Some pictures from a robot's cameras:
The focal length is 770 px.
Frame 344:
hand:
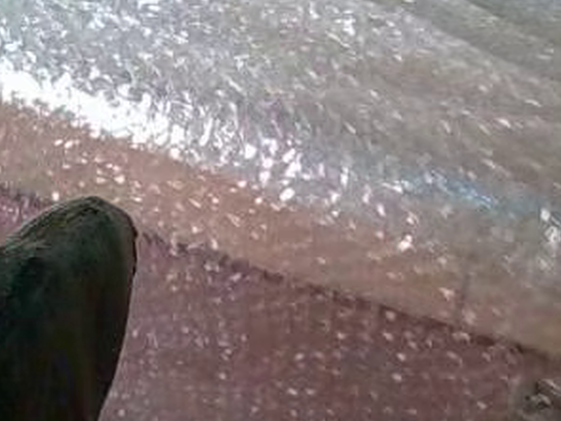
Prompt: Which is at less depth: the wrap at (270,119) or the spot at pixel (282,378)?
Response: wrap at (270,119)

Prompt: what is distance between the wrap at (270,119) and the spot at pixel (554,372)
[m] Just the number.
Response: 0.139

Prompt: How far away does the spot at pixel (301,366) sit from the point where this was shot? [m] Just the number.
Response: 0.342

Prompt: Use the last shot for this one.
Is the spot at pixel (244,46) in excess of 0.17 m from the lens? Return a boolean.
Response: true

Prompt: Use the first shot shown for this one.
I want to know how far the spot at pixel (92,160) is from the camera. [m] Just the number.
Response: 0.317

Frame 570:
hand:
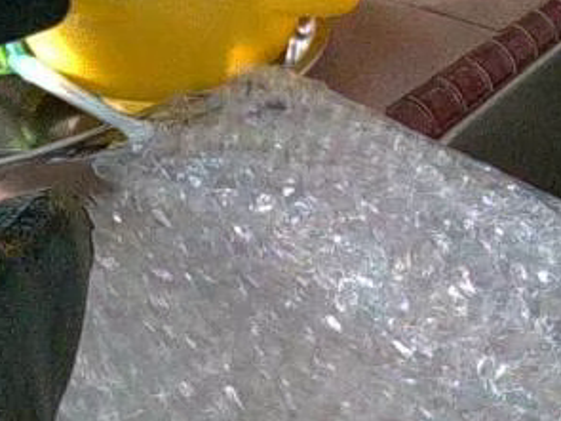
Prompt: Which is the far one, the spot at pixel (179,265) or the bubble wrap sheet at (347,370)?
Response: spot at pixel (179,265)

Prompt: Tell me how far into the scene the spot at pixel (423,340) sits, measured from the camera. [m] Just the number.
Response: 0.144

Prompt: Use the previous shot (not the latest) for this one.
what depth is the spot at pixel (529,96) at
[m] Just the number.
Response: 0.284

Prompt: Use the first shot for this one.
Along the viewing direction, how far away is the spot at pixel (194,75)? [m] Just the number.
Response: 0.302

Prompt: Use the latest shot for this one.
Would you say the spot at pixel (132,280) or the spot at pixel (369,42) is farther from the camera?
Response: spot at pixel (369,42)

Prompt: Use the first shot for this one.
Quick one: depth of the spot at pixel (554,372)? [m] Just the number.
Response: 0.274

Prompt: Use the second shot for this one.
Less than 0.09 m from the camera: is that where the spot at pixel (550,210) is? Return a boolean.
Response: false

